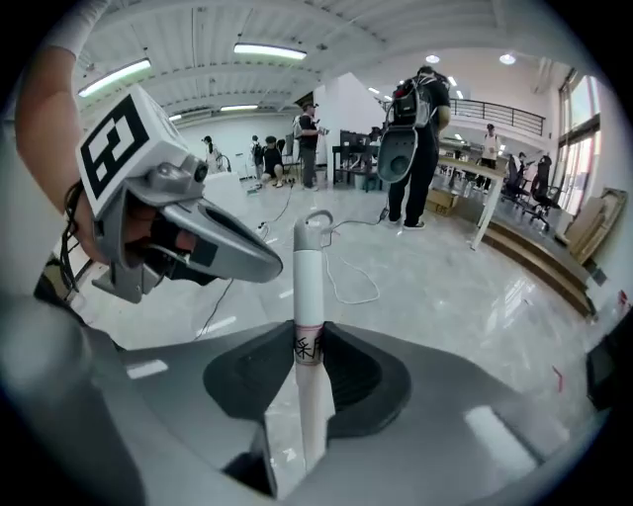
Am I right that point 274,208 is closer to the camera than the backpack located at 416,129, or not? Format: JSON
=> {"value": false}
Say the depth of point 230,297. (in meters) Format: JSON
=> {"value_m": 0.791}
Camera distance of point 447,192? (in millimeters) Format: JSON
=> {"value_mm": 1683}
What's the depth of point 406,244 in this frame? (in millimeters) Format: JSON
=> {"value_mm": 1158}
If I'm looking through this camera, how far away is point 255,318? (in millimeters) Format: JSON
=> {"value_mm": 684}
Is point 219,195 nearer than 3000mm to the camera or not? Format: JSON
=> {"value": true}
